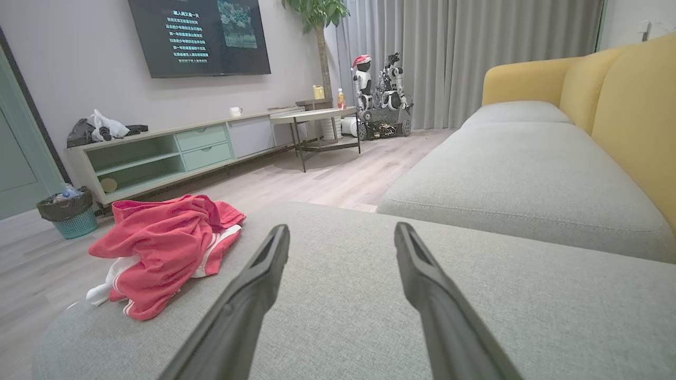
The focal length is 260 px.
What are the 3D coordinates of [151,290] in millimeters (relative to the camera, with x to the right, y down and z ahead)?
(-226, 95, 310)

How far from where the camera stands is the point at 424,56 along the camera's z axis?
324.2 cm

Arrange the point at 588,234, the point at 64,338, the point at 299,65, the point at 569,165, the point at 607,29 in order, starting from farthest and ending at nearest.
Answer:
the point at 299,65
the point at 607,29
the point at 569,165
the point at 588,234
the point at 64,338

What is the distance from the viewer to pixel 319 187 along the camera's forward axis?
5.941 ft

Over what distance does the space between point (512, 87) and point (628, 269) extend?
8.428 feet

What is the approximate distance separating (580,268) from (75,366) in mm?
566

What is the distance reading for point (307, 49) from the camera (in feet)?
10.759

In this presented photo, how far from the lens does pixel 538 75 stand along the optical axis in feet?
6.799

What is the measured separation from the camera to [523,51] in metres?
2.712

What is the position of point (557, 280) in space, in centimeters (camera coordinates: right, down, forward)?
(22.8, 7.2, 26.5)

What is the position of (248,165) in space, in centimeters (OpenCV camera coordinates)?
(-94.6, -48.1, 273.1)

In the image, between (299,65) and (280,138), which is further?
(299,65)

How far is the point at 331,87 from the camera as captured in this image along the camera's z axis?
3549mm

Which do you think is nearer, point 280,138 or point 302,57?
point 280,138

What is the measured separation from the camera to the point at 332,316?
0.855ft

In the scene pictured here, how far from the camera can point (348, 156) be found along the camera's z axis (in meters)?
2.576

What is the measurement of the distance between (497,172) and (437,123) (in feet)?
10.437

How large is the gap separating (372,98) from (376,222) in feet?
11.322

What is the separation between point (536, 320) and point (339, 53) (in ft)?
14.195

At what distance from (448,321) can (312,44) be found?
3.964m

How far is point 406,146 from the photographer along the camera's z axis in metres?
2.687

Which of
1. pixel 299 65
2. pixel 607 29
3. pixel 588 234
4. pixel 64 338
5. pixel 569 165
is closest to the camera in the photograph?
pixel 64 338
